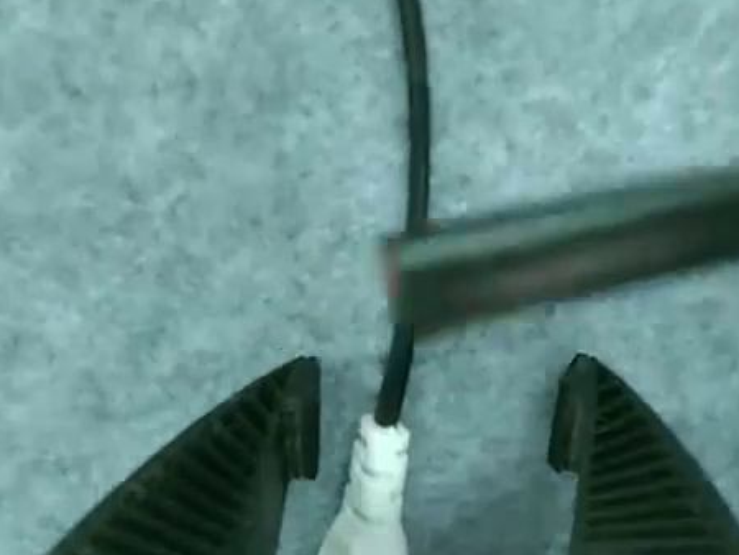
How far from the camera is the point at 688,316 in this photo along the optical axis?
0.456 feet

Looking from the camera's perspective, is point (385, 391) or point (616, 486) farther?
point (385, 391)

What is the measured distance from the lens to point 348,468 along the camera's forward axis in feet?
0.477

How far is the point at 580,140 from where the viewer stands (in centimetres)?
13.1

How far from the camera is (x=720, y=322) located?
0.139 meters

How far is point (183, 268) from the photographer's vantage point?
0.435 feet

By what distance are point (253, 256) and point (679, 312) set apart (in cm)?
8.0

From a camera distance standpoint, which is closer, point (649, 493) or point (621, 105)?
point (649, 493)

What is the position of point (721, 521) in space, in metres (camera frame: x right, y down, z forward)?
(0.043, 0.029, 0.091)

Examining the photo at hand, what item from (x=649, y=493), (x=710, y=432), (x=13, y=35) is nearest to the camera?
(x=649, y=493)

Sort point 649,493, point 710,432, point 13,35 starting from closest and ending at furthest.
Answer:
point 649,493 → point 13,35 → point 710,432

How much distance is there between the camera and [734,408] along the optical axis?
145 millimetres

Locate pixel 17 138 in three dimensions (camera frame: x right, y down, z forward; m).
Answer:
(-0.061, -0.024, 0.129)

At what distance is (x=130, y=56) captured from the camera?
126 millimetres

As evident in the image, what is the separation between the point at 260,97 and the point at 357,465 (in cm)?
6.7

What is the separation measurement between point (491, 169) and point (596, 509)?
0.205 ft

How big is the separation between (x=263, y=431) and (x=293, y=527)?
4.8cm

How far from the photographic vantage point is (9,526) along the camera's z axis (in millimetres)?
148

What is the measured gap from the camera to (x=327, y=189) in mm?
130

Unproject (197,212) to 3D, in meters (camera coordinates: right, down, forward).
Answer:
(-0.030, -0.011, 0.130)

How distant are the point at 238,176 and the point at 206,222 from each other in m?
0.010

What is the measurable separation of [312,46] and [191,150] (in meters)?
0.028

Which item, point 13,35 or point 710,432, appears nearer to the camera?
point 13,35
